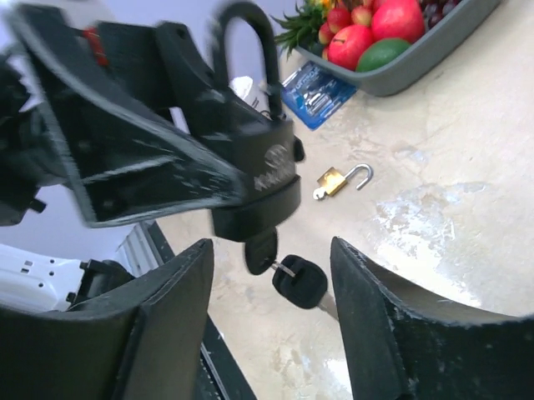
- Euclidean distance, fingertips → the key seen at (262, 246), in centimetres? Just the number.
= 2.2
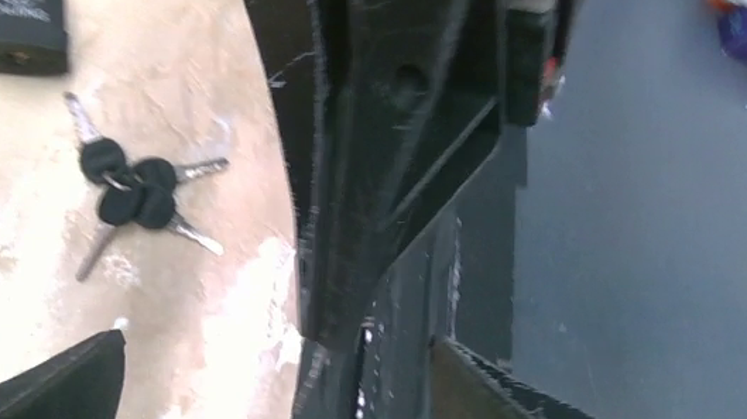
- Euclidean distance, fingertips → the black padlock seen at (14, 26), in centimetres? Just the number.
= 27.0
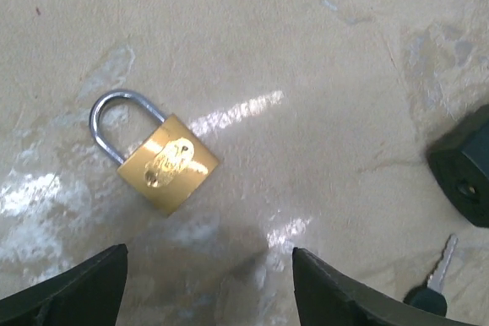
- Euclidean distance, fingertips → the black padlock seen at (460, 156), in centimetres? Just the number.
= 13.8
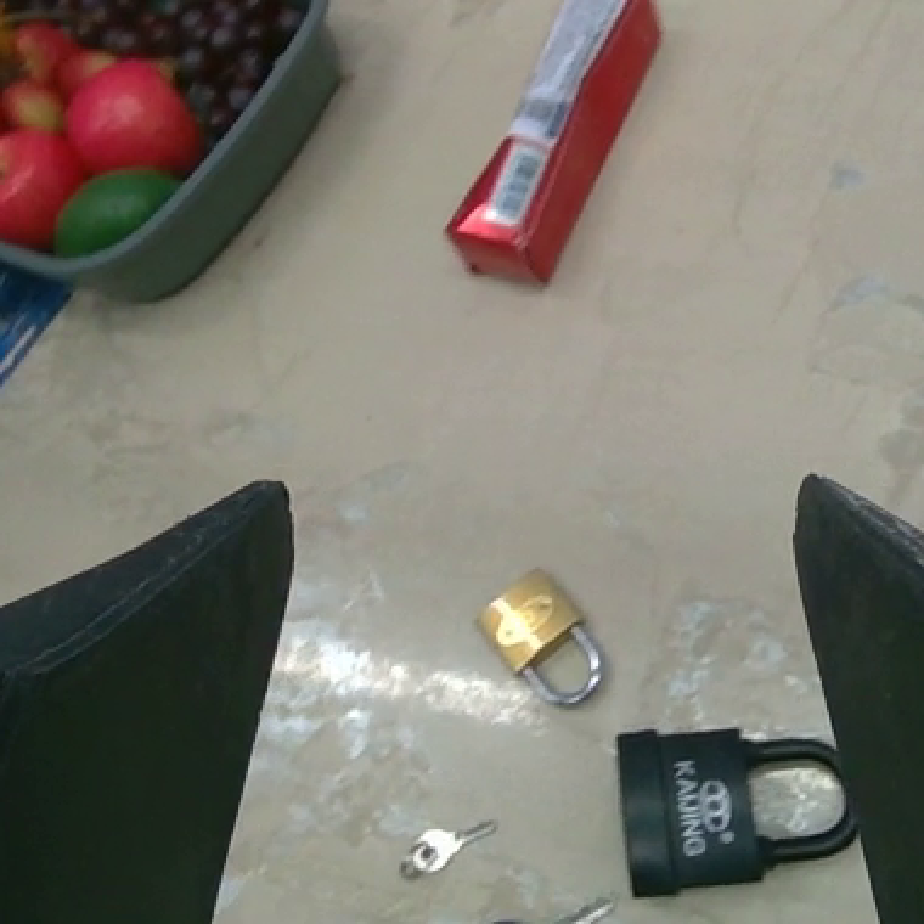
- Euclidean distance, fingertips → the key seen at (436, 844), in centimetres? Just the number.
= 29.1
